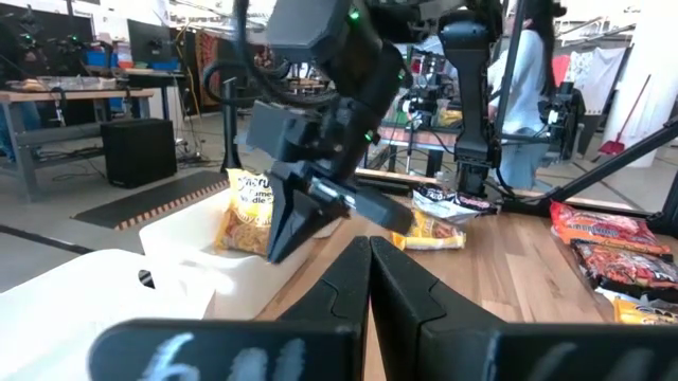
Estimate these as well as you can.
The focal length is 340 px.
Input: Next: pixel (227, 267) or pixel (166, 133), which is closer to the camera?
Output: Pixel (227, 267), it seems.
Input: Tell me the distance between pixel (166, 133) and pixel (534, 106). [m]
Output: ~3.18 meters
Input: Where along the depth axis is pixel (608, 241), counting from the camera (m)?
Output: Depth: 0.52 meters.
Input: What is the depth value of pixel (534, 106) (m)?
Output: Roughly 1.60 meters from the viewpoint.
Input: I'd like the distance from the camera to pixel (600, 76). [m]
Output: I'd say 4.65 meters.
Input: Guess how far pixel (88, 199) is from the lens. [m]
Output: 2.87 meters from the camera.
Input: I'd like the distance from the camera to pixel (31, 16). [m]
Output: Approximately 3.28 meters.
